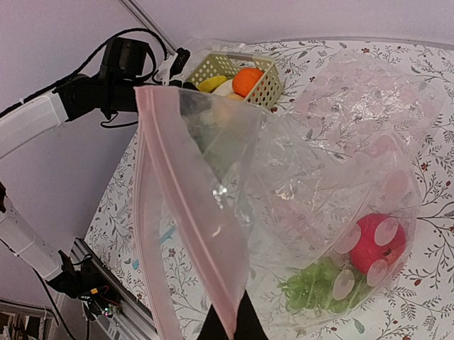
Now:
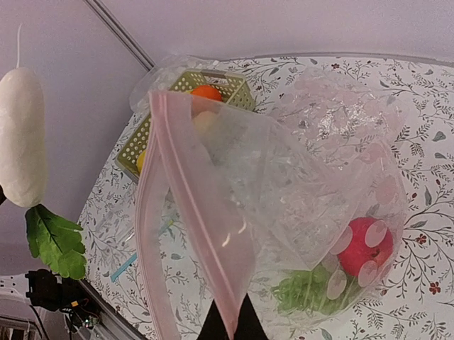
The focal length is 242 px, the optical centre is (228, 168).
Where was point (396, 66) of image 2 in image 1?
[426, 53]
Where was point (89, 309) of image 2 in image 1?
[109, 297]
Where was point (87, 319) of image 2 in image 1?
[107, 308]
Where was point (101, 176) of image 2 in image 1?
[122, 161]
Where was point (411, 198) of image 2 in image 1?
[445, 186]
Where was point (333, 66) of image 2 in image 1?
[363, 50]
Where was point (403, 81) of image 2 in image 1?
[434, 67]
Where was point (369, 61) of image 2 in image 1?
[399, 47]
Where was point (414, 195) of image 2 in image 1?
[448, 183]
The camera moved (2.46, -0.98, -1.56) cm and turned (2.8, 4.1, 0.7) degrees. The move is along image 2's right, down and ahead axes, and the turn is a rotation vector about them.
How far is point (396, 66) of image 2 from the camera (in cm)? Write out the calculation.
In image 1: (426, 53)
Lens distortion: too large to triangulate
Depth ≈ 40.1 cm
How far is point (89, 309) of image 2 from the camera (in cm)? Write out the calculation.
In image 1: (109, 297)
Lens distortion: too large to triangulate
Depth ≈ 43.6 cm
